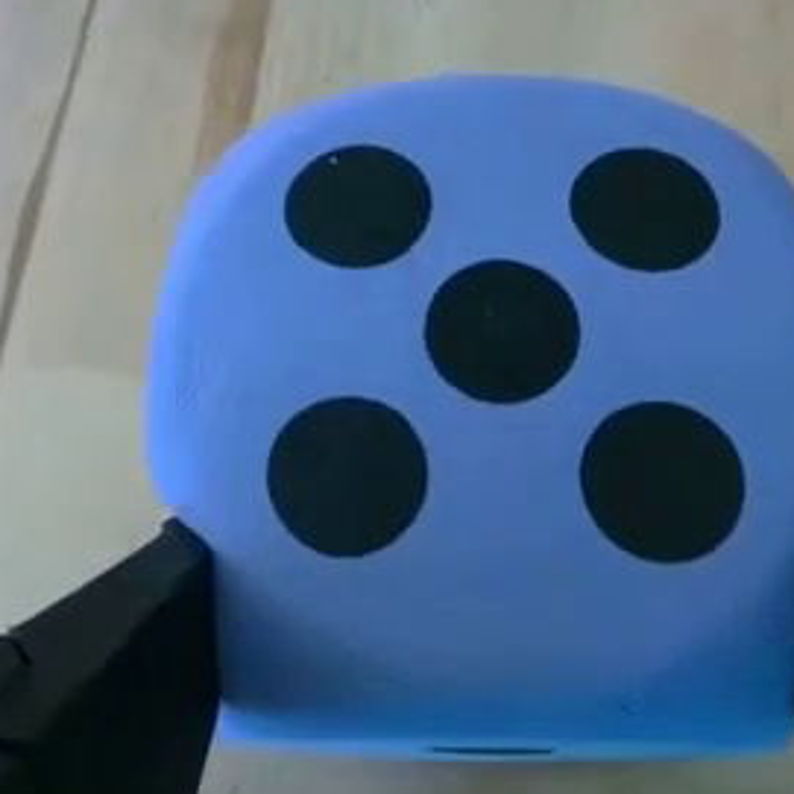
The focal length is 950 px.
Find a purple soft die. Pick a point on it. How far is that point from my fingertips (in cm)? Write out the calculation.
Where the fingertips would meet: at (506, 549), depth ~ 11.0 cm
Purple soft die: at (490, 640), depth ~ 9.1 cm
Ahead = object depth - fingertip depth = 9.1 - 11.0 = -1.9 cm
Right of the fingertips ~ -0.3 cm
Down from the fingertips ~ 0.5 cm
Total distance = sqrt(ahead**2 + right**2 + down**2) = sqrt((-1.9)**2 + (-0.3)**2 + 0.5**2) = 2.0 cm
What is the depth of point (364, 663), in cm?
9.1
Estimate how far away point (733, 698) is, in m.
0.092
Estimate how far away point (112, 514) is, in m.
0.181
